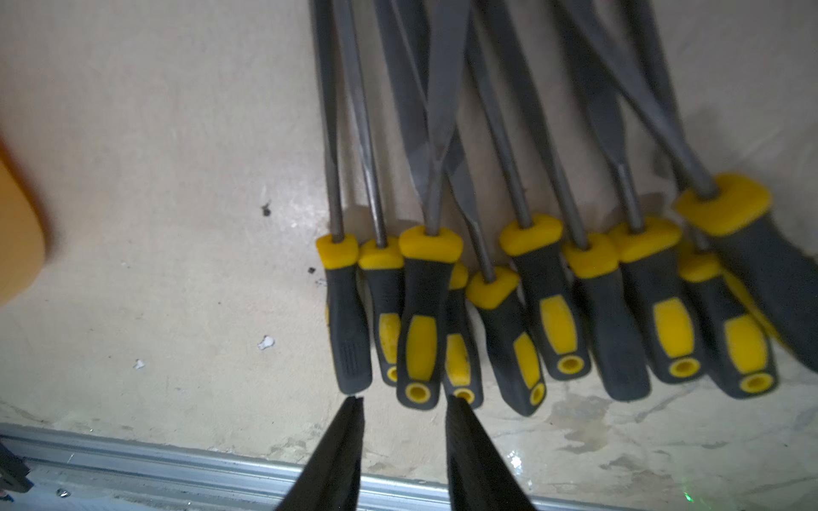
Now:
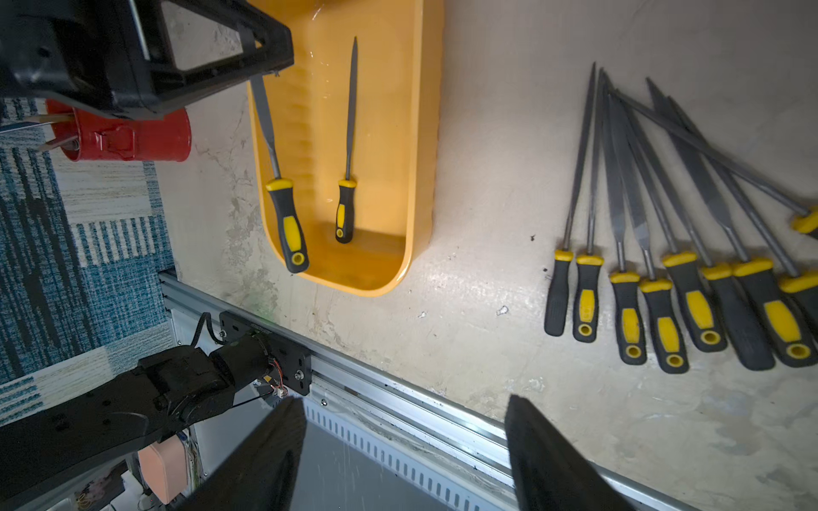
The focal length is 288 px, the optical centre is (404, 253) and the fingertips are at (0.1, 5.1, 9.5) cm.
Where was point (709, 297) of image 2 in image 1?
[572, 296]
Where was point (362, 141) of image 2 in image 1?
out of view
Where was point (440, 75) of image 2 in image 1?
out of view
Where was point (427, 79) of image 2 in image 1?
out of view
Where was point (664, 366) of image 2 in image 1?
[519, 405]
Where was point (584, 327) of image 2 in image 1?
[397, 372]
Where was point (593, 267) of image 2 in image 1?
[391, 273]
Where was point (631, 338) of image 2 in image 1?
[458, 379]
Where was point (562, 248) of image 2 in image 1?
[331, 236]
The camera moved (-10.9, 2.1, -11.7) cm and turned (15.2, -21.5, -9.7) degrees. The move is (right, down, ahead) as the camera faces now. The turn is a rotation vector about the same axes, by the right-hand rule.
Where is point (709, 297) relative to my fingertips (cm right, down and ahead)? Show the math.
Same point in image 1: (572, 296)
Lens distortion: small
With the camera's turn undone = (572, 296) rotated by (-15.2, 21.5, 9.7) degrees = (783, 475)
Parallax in y = 475 - 297 = 178 px
Pixels from centre = 475 - 253 = 222 px
Depth = (focal length * move down - pixels from centre * move ahead) / parallax = (288 * 2.1 - 222 * (-11.7)) / 178 = (604.8 - (-2597.4)) / 178 = 3202.2 / 178 = 18.0 cm
Right of the camera ~ 19.2 cm
Down from the camera ~ 2.6 cm
From the fingertips = (right, down, depth) - fingertips = (19.2, 2.6, 18.0) - (0.1, 5.1, 9.5) = (19.1, -2.5, 8.5) cm
Between the fingers? no
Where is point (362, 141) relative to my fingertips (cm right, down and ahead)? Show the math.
Same point in image 1: out of view, so can't triangulate
Estimated depth ~ 28.0 cm
Right of the camera ~ -4.1 cm
Down from the camera ~ -10.2 cm
From the fingertips = (right, down, depth) - fingertips = (-4.1, -10.2, 28.0) - (0.1, 5.1, 9.5) = (-4.2, -15.3, 18.5) cm
Between the fingers? no
